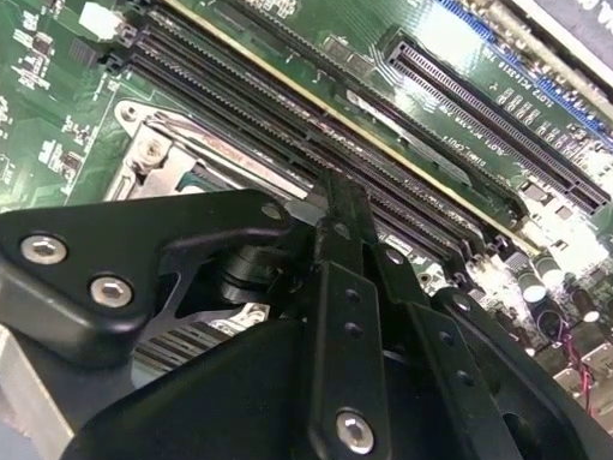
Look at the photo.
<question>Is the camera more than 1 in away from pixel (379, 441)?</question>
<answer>yes</answer>
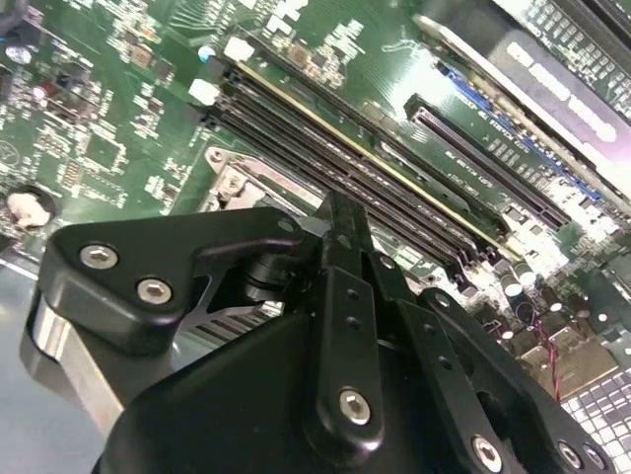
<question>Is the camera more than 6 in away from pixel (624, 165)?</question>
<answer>no</answer>
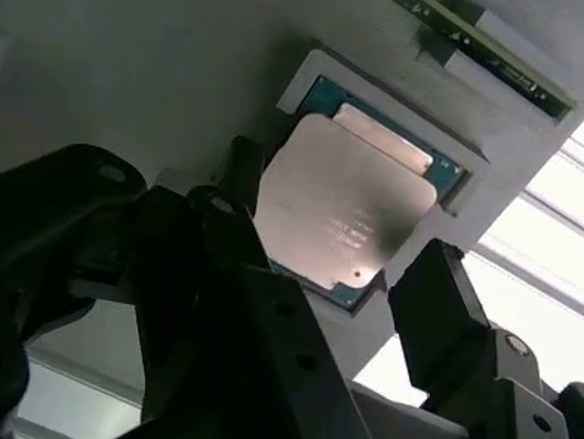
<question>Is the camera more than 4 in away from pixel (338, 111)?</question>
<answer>yes</answer>
